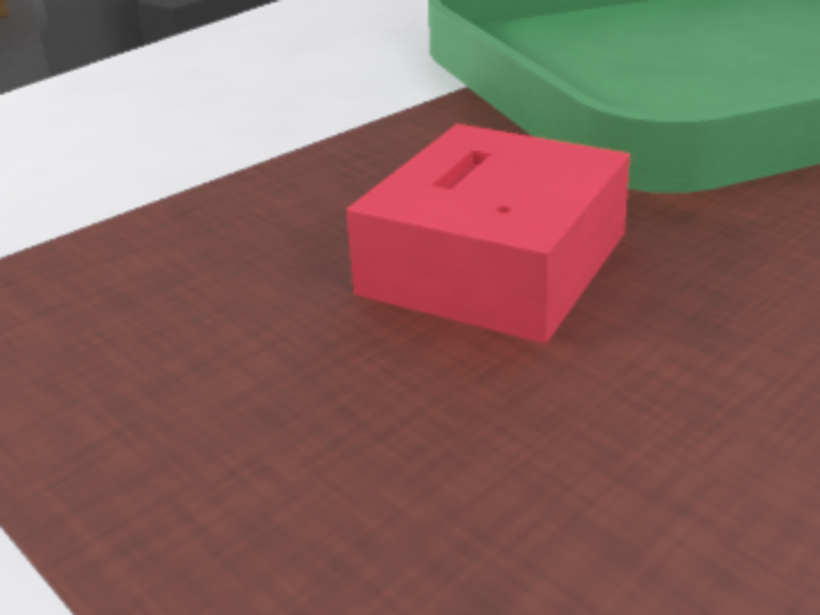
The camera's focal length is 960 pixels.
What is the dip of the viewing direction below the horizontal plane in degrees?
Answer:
33
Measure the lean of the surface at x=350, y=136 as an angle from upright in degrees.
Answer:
89
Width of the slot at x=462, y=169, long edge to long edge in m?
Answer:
0.01
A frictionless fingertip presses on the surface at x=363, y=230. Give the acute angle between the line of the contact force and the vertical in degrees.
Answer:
90
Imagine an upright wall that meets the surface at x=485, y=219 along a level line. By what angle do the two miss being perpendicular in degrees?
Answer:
1
